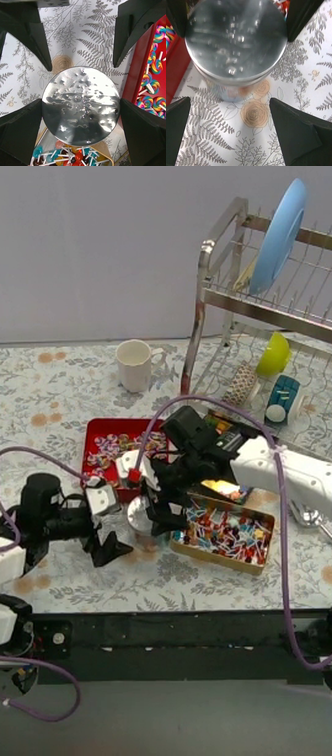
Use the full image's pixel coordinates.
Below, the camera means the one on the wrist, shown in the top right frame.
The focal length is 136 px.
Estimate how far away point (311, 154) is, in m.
0.074
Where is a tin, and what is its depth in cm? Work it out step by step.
Position in the image: (235, 41)
Endpoints: (187, 50), (283, 50)
Span in the image = 283 - 187 = 96 px
Actual span ≈ 7.4 cm
Depth = focal length × actual span / span in the image = 136 × 7.4 / 96 = 10.5 cm
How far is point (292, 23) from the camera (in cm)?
9.6
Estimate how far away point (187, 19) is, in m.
0.113
